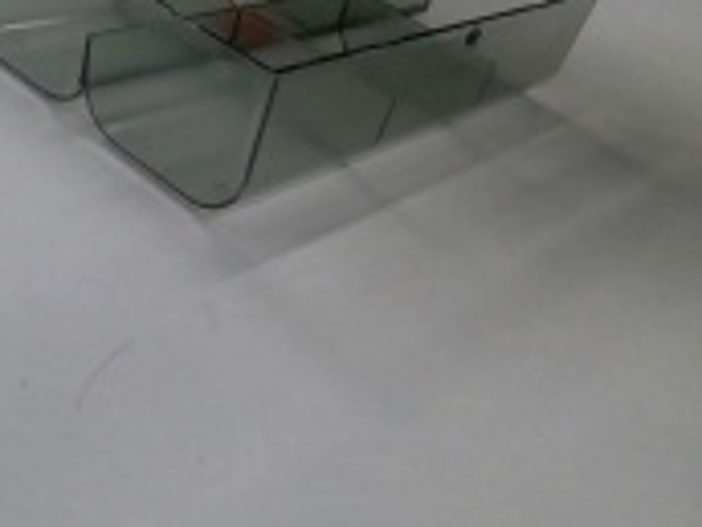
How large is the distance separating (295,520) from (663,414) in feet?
0.350

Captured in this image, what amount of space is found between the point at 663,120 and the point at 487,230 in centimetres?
14.7

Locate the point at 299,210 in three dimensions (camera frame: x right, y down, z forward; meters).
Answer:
(-0.015, -0.014, 0.247)

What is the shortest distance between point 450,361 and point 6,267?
10.6 centimetres

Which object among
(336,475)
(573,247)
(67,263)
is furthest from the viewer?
(573,247)

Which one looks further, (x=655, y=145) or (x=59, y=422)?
(x=655, y=145)

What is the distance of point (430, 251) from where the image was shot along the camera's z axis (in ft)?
0.828

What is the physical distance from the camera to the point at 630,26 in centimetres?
47.6

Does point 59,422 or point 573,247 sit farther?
point 573,247

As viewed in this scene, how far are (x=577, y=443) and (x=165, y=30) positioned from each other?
0.445 feet

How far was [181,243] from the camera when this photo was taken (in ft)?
0.715

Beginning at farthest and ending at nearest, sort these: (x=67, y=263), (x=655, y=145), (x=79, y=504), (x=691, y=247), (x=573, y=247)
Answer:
1. (x=655, y=145)
2. (x=691, y=247)
3. (x=573, y=247)
4. (x=67, y=263)
5. (x=79, y=504)

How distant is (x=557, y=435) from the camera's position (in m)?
0.208

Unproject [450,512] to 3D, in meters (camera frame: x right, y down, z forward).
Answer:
(0.019, 0.049, 0.178)

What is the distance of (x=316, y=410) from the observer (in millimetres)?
187

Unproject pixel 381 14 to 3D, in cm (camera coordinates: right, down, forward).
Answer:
(1.0, -9.3, 35.1)

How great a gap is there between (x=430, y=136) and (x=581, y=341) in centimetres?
9.9

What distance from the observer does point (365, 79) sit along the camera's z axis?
9.30 inches

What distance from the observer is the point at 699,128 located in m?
0.390

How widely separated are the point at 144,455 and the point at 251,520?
2.3cm

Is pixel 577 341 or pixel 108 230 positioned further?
pixel 577 341

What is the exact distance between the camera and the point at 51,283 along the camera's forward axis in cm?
19.0

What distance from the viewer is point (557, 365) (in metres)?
0.229
